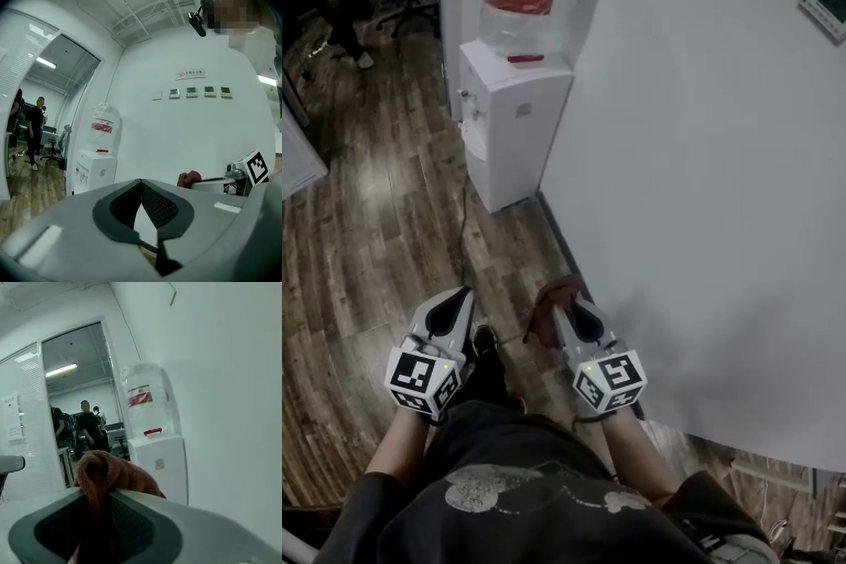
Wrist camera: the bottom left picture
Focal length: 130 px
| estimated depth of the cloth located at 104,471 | 98 mm. |
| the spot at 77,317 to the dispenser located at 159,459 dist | 1981 mm. |
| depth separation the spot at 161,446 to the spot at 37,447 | 580 mm. |
